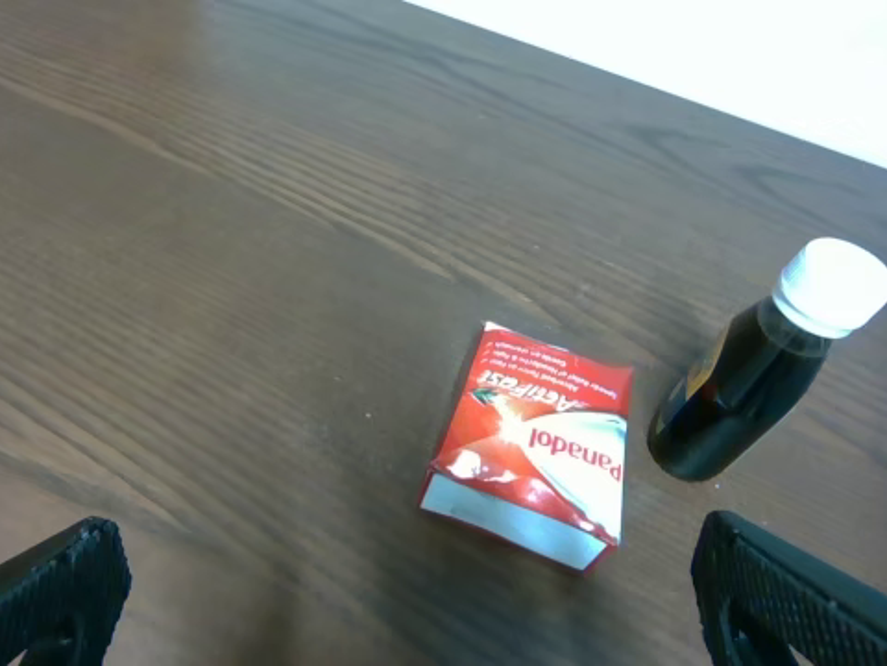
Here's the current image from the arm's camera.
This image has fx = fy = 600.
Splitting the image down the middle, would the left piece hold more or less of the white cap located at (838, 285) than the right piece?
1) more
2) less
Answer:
2
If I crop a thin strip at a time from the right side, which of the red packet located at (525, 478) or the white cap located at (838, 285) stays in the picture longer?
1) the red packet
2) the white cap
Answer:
1
